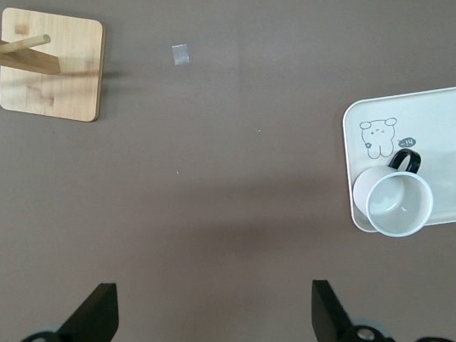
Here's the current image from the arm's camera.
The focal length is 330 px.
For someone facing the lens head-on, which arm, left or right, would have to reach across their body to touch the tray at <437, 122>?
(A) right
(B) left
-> A
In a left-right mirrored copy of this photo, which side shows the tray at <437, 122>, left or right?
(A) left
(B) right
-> A
